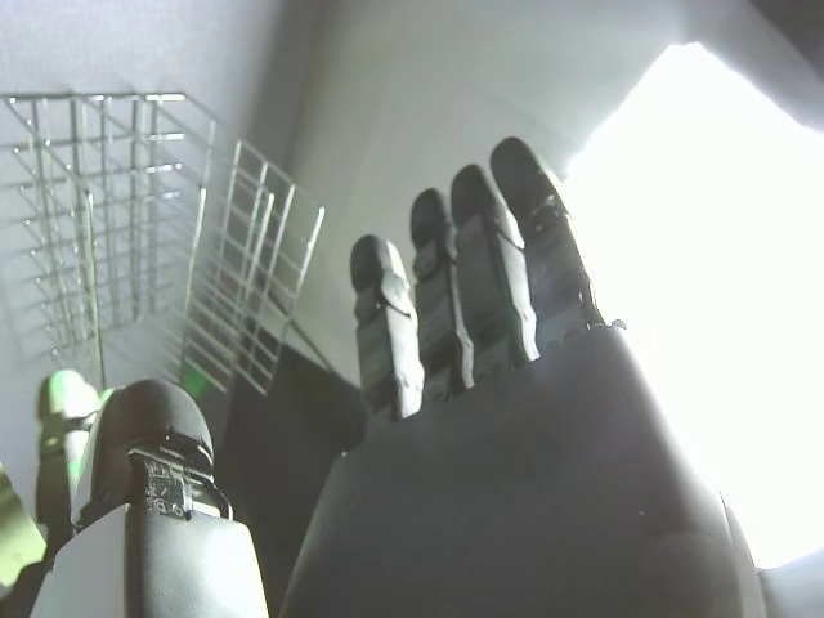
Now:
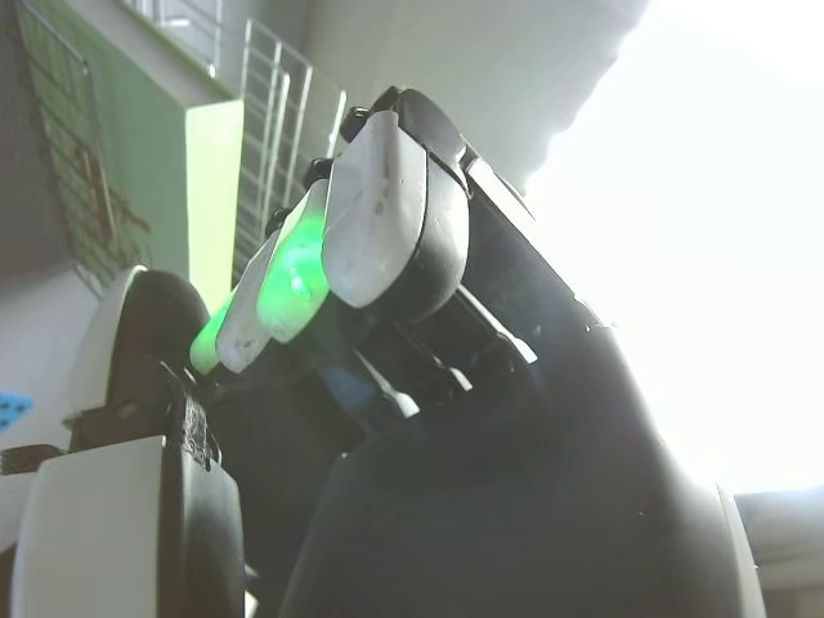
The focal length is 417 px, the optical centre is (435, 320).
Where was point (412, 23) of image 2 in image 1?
[387, 151]
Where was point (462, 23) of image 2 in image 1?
[431, 153]
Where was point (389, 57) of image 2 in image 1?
[366, 176]
